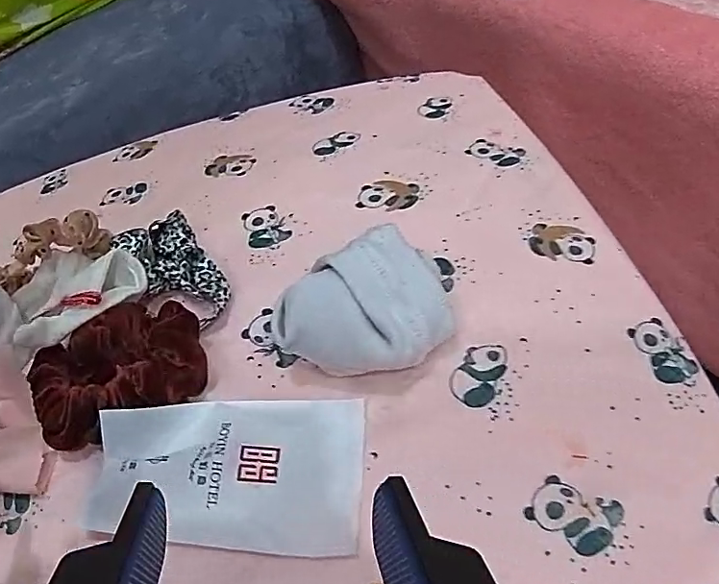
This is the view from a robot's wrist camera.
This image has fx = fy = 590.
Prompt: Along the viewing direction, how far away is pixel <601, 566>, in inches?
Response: 7.0 in

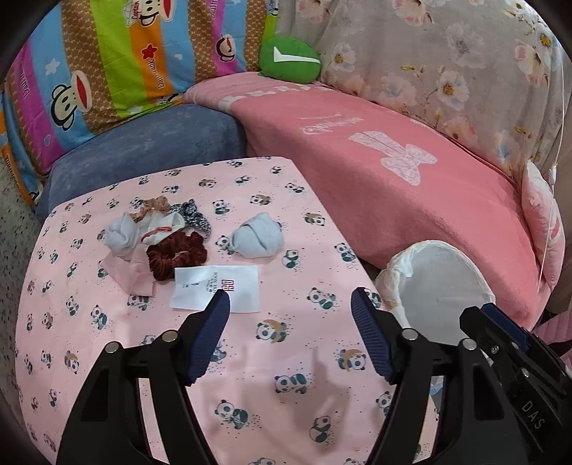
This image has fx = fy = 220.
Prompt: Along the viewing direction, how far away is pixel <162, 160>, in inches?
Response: 21.2 in

